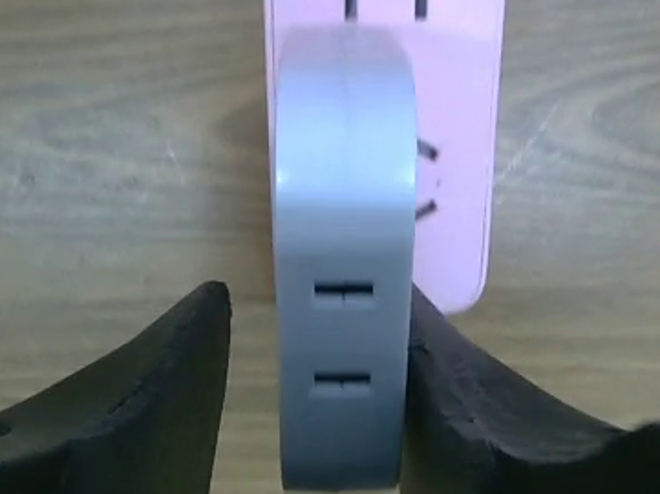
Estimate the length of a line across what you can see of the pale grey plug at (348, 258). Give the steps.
True span ≈ 1.7 cm
Endpoints: (275, 256), (412, 260)
Span in pixels = √((412 − 275)² + (260 − 256)²) = 137 px
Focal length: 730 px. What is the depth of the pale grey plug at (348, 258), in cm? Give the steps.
Depth = focal length × true span / span in pixels = 730 × 1.7 / 137 = 9.1 cm
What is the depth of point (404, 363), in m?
0.095
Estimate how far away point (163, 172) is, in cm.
17.0
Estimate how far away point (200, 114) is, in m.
0.165
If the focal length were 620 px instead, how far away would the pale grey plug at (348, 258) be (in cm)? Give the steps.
Depth = focal length × true span / span in pixels = 620 × 1.7 / 137 = 7.7 cm
